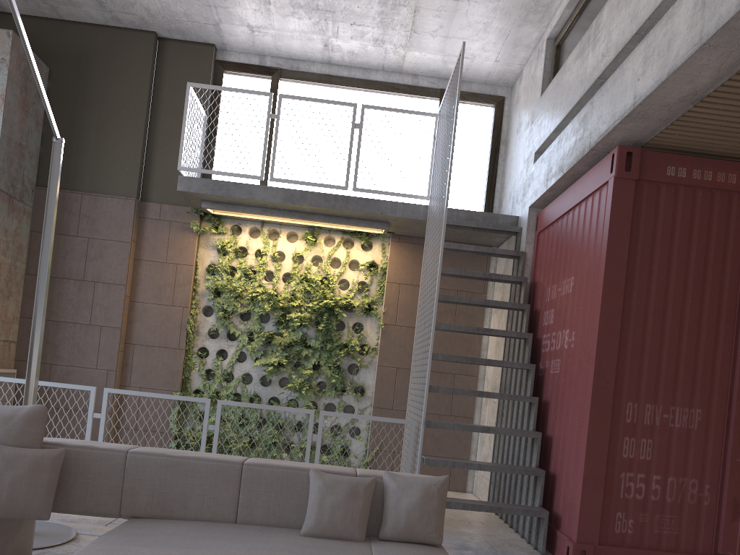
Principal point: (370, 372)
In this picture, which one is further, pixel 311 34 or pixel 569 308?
pixel 311 34

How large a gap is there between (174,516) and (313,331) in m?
4.53

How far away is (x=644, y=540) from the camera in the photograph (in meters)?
4.60

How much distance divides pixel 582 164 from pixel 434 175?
68.5 inches

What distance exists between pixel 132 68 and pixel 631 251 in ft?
20.0

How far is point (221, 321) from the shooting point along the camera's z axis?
7.64 m

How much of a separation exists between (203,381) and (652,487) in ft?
16.8

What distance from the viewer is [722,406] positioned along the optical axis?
463cm

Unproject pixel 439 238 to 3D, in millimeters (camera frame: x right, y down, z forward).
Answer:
(610, -1192, 5600)

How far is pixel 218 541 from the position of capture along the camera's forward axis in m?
3.02

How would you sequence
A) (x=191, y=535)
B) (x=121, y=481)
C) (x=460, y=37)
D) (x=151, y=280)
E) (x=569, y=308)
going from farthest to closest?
1. (x=151, y=280)
2. (x=460, y=37)
3. (x=569, y=308)
4. (x=121, y=481)
5. (x=191, y=535)

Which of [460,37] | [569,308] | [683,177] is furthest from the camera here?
[460,37]

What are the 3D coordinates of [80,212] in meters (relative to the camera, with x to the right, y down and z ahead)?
(-3.36, -1.87, 7.37)

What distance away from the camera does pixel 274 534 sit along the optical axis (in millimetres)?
3248

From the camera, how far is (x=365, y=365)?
775 centimetres

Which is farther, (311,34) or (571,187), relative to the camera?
(311,34)

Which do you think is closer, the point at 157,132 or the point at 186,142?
the point at 186,142

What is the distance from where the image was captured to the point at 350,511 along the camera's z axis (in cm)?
329

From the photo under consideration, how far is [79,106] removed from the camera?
7.39 meters

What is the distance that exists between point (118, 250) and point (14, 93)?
1.87 meters

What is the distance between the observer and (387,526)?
3.32 m

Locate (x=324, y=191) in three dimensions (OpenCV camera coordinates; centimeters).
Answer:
(-56, -222, 777)

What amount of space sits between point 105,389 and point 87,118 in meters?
3.83
